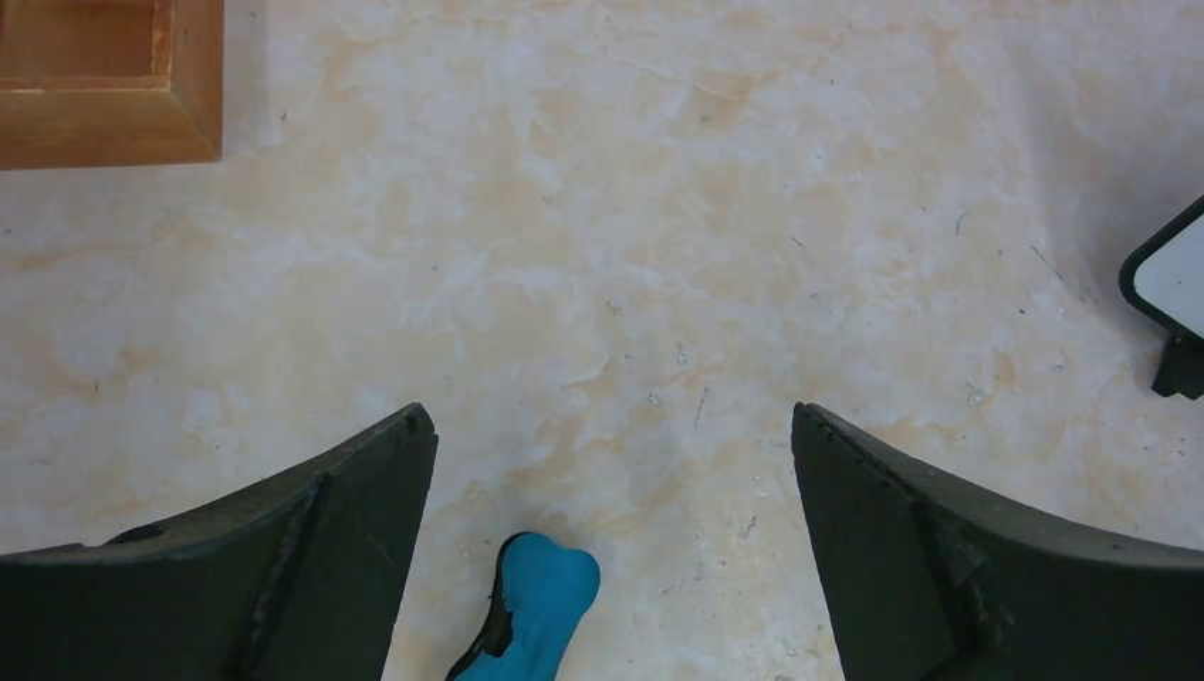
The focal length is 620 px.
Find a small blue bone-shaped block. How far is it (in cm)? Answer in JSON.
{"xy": [537, 603], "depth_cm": 22.1}
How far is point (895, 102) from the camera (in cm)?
36.0
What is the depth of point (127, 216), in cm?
25.9
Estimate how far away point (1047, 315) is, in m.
0.333
